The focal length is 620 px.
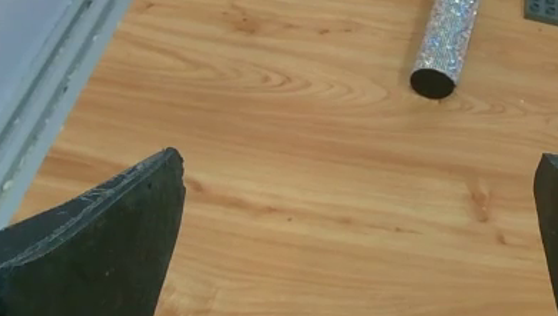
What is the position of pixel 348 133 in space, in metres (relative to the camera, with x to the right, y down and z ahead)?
(0.057, -0.020, 0.494)

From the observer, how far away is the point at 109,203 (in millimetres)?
112

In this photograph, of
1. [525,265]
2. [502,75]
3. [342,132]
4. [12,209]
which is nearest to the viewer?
[525,265]

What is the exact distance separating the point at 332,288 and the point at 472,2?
289mm

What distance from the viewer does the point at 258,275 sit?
42.8cm

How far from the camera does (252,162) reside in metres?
0.48

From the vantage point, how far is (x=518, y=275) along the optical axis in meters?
0.43

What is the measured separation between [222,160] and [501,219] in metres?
0.21

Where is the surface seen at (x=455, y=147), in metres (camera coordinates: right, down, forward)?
(0.143, -0.008, 0.488)

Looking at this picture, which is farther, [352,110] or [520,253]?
[352,110]

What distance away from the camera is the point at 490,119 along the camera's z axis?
50.4cm

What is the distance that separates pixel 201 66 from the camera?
1.741ft

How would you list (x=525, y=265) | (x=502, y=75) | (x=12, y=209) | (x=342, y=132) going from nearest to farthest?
(x=525, y=265) < (x=12, y=209) < (x=342, y=132) < (x=502, y=75)

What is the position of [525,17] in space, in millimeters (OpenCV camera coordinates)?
(244, -137, 574)

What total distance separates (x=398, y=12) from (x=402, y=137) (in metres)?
0.15

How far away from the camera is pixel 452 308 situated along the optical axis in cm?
41.5

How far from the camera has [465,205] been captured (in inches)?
18.05

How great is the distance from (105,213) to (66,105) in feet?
1.44

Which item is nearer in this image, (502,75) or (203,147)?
(203,147)

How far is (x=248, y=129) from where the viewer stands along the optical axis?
49.5 cm

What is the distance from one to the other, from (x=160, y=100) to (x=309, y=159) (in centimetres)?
13.0

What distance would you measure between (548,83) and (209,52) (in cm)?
30.2

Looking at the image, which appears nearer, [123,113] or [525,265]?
[525,265]
